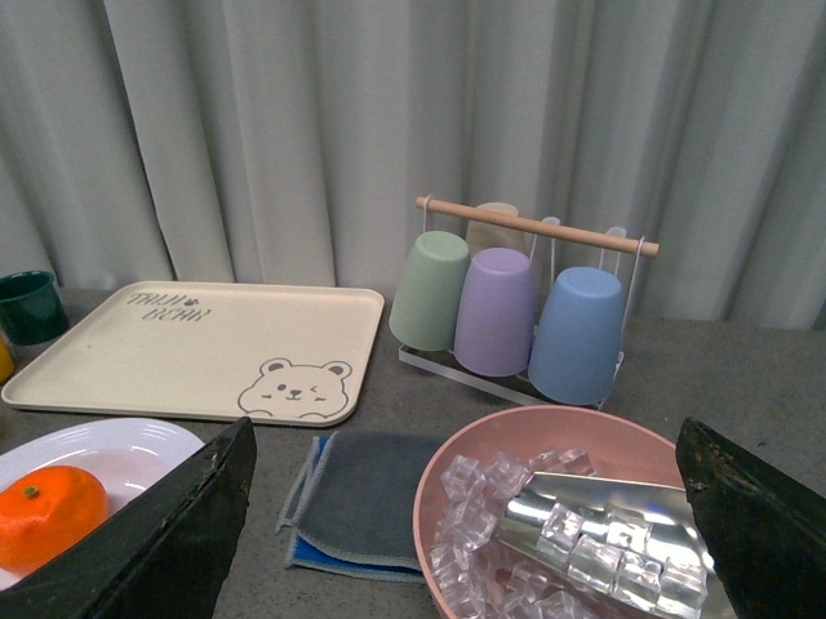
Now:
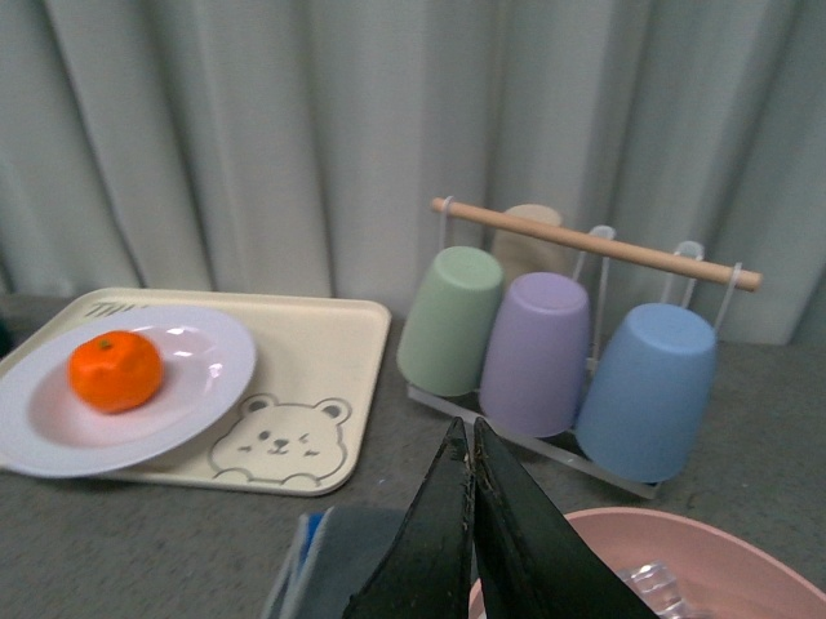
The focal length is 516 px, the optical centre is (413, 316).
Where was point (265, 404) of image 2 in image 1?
[281, 365]
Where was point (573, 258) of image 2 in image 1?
[529, 243]
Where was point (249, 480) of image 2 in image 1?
[271, 417]
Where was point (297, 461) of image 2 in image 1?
[309, 404]
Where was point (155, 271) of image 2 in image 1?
[185, 265]
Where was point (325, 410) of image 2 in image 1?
[331, 369]
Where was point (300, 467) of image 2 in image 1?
[311, 408]
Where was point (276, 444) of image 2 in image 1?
[292, 393]
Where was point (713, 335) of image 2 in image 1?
[620, 286]
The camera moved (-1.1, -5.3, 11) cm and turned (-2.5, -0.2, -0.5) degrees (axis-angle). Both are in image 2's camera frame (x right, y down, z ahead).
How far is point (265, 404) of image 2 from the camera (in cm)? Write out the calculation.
In image 1: (281, 365)
Lens distortion: small
With the camera's turn undone = (281, 365) rotated by (2.5, 0.2, 0.5) degrees = (283, 341)
Disparity in y = 341 - 404 = -63 px
Pixels from centre = 341 - 316 = 25 px
Depth = (focal length · move down - pixels from centre · move ahead) / disparity = (516 · (-5.3) - 25 · 11) / (-63) = (-2734.8 - 275) / (-63) = -3009.8 / (-63) = 47.8 cm
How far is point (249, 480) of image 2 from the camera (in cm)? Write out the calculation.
In image 1: (271, 417)
Lens distortion: small
With the camera's turn undone = (271, 417) rotated by (2.5, 0.2, 0.5) degrees = (273, 393)
Disparity in y = 393 - 480 = -87 px
Pixels from centre = 393 - 316 = 77 px
Depth = (focal length · move down - pixels from centre · move ahead) / disparity = (516 · (-5.3) - 77 · 11) / (-87) = (-2734.8 - 847) / (-87) = -3581.8 / (-87) = 41.2 cm
